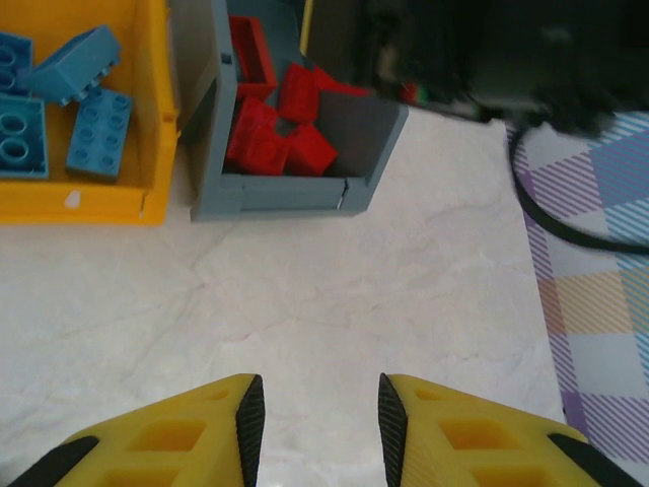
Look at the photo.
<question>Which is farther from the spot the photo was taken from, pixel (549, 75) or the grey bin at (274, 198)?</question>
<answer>the grey bin at (274, 198)</answer>
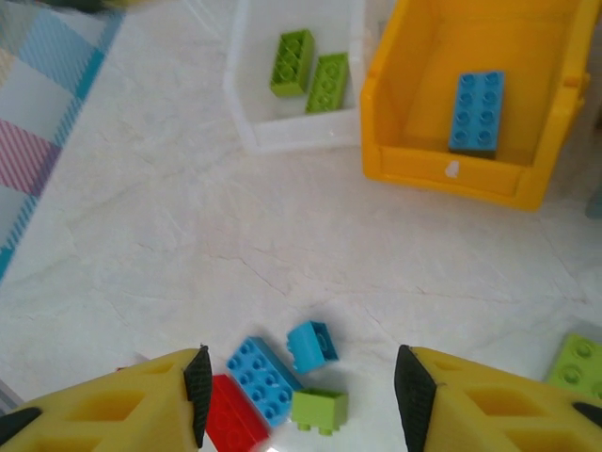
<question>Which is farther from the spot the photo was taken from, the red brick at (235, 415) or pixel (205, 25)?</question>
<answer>pixel (205, 25)</answer>
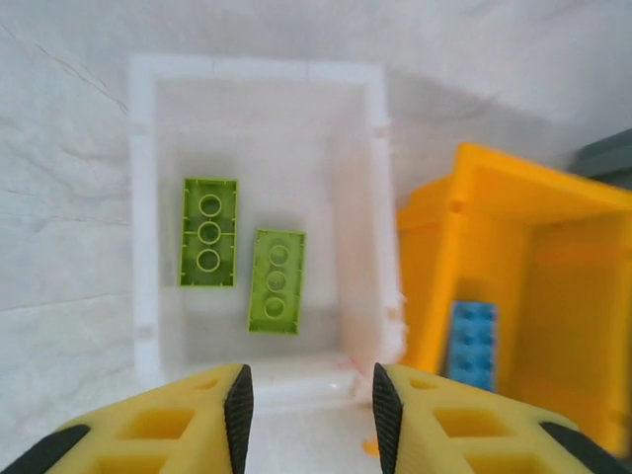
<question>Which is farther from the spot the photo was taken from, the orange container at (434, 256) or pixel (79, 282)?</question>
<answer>pixel (79, 282)</answer>
